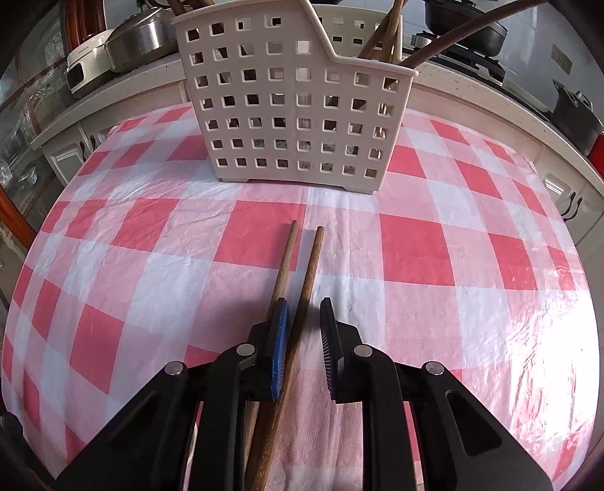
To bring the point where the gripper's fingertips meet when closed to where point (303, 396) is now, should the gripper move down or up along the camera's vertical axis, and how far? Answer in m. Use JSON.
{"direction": "down", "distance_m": 0.040}

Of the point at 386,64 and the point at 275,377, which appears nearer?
the point at 275,377

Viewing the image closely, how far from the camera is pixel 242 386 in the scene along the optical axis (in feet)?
0.214

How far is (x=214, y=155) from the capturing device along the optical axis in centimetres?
16.9

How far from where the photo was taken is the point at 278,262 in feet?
0.491

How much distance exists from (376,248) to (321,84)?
113 millimetres

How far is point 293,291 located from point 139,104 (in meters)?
0.489

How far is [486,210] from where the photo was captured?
182 mm

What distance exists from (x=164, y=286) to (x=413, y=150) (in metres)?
0.279

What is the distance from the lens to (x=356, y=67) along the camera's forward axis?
0.099 m

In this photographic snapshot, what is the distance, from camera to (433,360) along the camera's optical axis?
0.113 m

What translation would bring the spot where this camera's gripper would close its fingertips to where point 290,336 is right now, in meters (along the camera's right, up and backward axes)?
(-0.008, -0.011, 0.007)

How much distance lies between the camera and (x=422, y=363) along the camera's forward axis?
0.112m

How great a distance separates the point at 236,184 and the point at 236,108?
0.072 meters

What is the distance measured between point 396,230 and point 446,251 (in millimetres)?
45

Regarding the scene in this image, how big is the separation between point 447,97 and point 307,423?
435 mm

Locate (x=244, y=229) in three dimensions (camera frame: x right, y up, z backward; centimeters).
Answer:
(-4.2, 1.5, -16.4)

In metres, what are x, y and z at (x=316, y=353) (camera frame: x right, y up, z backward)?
(0.007, -0.056, -0.118)

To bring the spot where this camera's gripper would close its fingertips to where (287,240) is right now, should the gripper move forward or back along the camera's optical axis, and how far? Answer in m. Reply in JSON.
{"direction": "forward", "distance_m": 0.027}

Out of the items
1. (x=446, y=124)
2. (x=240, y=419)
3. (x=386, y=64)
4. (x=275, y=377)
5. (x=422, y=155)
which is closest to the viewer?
(x=240, y=419)

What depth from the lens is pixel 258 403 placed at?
0.101m

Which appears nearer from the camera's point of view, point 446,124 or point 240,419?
point 240,419

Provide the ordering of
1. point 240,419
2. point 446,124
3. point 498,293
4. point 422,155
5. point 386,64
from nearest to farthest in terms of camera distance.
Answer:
point 240,419
point 386,64
point 498,293
point 422,155
point 446,124

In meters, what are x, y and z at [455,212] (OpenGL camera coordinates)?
(0.138, 0.034, -0.178)

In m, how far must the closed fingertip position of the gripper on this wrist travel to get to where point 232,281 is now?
0.050

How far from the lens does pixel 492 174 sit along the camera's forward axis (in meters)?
0.221

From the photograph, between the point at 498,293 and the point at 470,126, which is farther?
the point at 470,126
